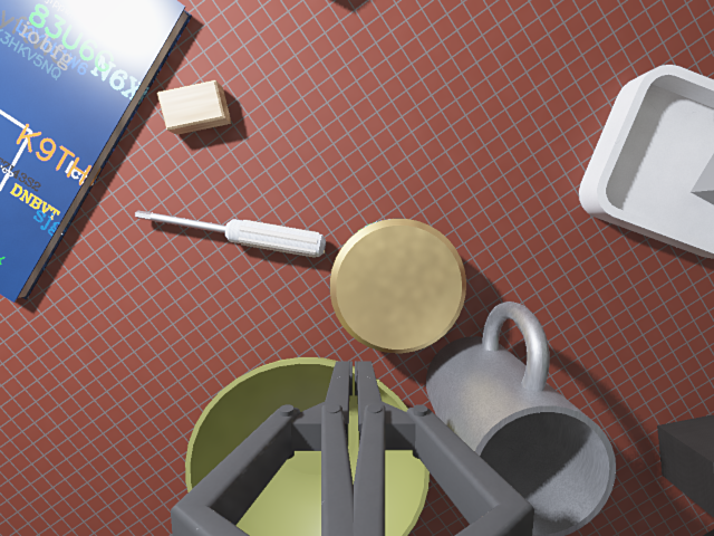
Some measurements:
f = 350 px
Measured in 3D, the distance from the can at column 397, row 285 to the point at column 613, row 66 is 8.1 inches.
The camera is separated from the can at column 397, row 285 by 8.3 inches.
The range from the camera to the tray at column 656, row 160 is 9.2 inches.
